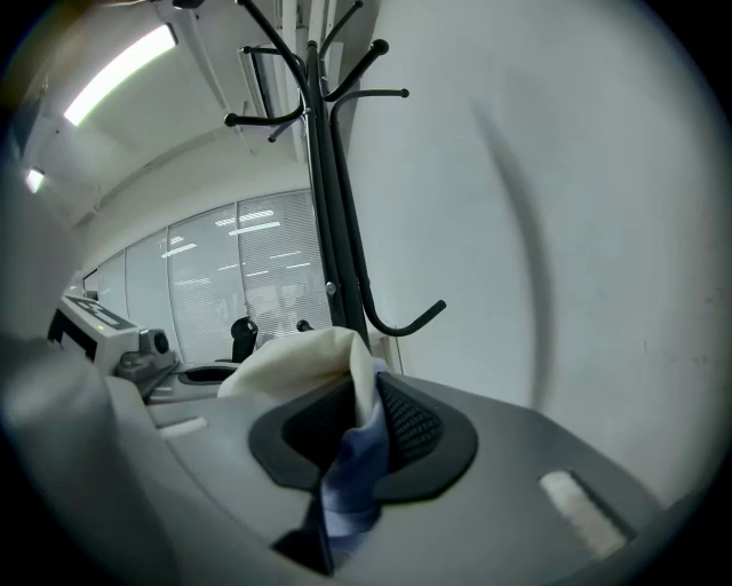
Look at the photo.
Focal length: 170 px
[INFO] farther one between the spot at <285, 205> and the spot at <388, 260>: The spot at <285, 205>
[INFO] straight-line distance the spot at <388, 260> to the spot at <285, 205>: 1.4 m
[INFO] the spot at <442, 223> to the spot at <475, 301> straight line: 0.3 m
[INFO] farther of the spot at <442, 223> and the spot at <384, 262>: The spot at <384, 262>
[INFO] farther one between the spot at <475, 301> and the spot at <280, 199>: The spot at <280, 199>
